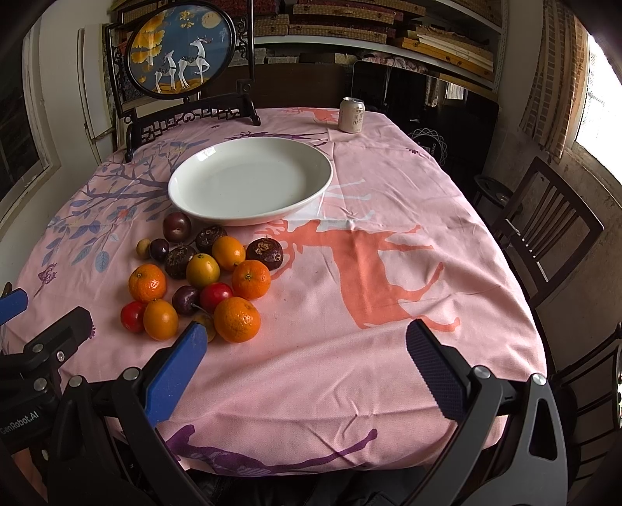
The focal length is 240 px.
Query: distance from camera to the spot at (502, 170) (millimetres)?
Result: around 1088 millimetres
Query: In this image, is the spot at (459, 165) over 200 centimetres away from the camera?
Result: no
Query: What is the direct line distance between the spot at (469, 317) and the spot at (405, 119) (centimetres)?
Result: around 126.5 centimetres
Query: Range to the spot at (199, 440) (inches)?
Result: around 5.1 inches
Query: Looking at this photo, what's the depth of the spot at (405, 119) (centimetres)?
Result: around 110.2 centimetres
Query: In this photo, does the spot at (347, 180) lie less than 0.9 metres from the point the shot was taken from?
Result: yes
